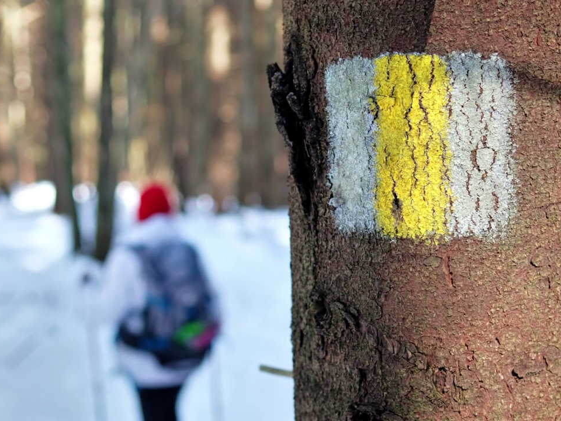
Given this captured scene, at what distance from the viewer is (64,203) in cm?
1332

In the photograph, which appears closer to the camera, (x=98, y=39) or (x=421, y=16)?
(x=421, y=16)

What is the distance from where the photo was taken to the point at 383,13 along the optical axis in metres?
0.91

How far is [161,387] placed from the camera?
3.19 meters

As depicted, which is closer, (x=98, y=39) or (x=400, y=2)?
(x=400, y=2)

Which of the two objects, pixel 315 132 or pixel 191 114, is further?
pixel 191 114

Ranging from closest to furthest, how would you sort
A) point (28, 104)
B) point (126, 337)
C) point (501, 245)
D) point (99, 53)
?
point (501, 245)
point (126, 337)
point (99, 53)
point (28, 104)

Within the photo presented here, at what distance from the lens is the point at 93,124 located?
2210 cm

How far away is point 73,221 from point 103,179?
1.37 m

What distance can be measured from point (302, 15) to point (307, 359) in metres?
0.63

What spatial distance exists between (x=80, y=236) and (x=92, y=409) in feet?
17.3

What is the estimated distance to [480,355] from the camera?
0.88 meters

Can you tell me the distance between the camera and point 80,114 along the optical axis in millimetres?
19567

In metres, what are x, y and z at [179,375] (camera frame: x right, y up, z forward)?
(-0.56, -0.92, 3.18)

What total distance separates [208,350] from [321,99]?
2576 millimetres

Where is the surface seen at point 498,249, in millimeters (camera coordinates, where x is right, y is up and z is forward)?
(335, -60, 872)

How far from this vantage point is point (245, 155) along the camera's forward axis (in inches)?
518

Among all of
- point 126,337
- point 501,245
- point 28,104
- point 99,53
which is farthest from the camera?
point 28,104

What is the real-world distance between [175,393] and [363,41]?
2.78 meters

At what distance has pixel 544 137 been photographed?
0.87 metres

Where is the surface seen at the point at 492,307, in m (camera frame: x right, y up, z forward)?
(0.33, -0.15, 0.88)

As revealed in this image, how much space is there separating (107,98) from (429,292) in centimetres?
812

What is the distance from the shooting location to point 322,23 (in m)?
0.99
